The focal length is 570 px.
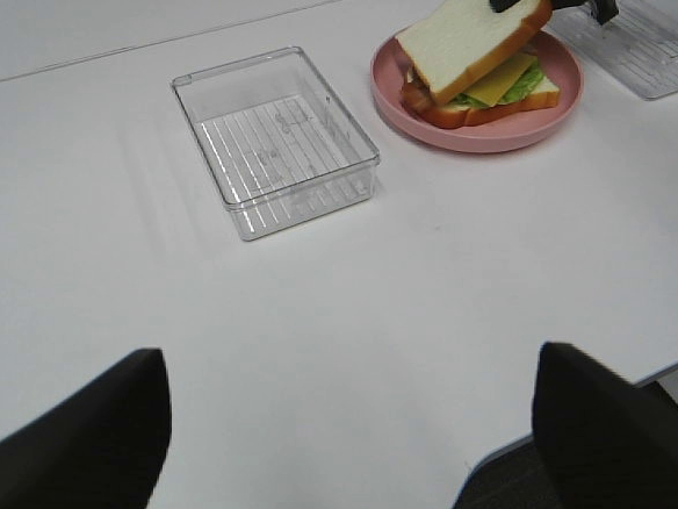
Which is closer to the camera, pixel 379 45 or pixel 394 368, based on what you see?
pixel 394 368

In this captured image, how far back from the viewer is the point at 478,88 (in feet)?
1.78

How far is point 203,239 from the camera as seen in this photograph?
480 mm

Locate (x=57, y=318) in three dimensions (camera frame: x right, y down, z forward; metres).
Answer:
(-0.209, 0.048, 0.436)

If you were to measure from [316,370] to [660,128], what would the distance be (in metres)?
0.41

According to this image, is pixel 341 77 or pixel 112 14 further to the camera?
pixel 112 14

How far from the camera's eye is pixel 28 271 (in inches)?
18.36

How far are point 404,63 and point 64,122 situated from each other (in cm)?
35.8

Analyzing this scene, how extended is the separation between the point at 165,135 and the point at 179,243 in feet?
0.48

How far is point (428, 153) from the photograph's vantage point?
21.13 inches

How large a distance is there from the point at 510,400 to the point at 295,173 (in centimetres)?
27.1

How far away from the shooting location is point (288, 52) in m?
0.57

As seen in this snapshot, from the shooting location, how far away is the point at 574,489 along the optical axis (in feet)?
0.34

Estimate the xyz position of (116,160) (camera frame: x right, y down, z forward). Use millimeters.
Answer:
(-210, -89, 547)

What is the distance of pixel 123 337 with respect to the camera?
1.390ft

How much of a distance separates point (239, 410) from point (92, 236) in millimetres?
211

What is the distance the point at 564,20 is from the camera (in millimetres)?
644

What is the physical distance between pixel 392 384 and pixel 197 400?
13.1 centimetres

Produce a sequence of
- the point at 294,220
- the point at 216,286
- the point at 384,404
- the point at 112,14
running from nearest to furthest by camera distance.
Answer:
the point at 384,404, the point at 216,286, the point at 294,220, the point at 112,14

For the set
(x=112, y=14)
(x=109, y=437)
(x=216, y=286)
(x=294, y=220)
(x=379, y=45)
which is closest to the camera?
(x=109, y=437)

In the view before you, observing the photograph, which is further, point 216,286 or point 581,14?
point 581,14

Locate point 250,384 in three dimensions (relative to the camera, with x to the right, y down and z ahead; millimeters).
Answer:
(-60, 88, 396)

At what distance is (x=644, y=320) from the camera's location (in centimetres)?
41.4
